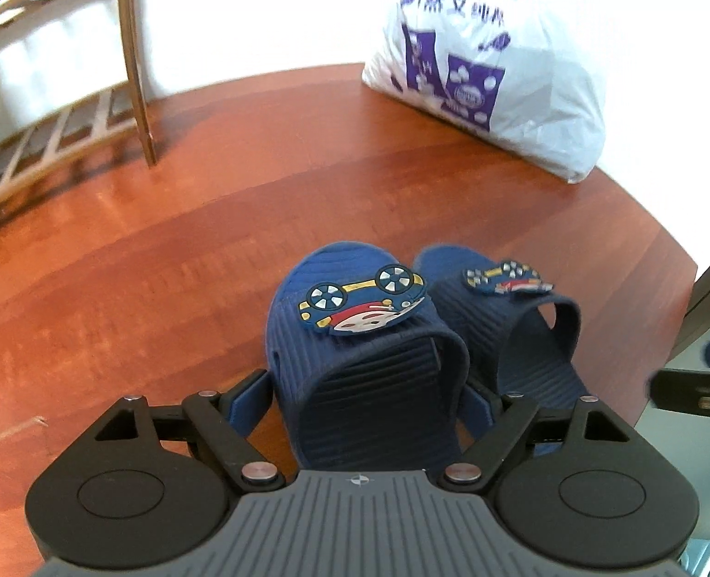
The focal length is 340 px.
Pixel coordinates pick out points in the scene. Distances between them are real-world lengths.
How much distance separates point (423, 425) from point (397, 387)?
2.1 cm

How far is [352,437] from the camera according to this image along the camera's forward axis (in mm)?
139

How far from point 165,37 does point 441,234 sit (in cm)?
51.5

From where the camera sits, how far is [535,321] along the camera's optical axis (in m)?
0.20

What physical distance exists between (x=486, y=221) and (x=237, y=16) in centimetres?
50.7

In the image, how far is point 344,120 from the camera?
16.13 inches

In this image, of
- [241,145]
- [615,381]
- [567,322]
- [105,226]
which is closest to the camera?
[567,322]

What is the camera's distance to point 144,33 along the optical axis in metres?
0.34

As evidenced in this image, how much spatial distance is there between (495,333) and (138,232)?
0.28 metres

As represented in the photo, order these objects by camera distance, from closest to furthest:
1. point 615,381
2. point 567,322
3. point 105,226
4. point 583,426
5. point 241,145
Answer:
1. point 583,426
2. point 567,322
3. point 615,381
4. point 105,226
5. point 241,145

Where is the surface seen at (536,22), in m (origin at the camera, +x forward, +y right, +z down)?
(0.266, 0.204, -0.306)

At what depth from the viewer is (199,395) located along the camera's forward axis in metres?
0.09

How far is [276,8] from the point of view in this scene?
0.43 m

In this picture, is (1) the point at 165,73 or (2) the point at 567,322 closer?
(2) the point at 567,322

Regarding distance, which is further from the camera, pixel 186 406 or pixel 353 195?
pixel 353 195

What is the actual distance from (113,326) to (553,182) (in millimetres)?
498

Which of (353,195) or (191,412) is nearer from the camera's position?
(191,412)

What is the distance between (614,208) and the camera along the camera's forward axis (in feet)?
1.26

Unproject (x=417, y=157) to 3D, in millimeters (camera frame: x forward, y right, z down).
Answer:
(369, 70, -149)

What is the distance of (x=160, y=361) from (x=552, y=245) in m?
0.35

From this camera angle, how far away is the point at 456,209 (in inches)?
12.42

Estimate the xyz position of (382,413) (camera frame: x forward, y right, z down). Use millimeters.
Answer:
(145, 12, 55)

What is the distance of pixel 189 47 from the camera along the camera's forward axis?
1.341 feet
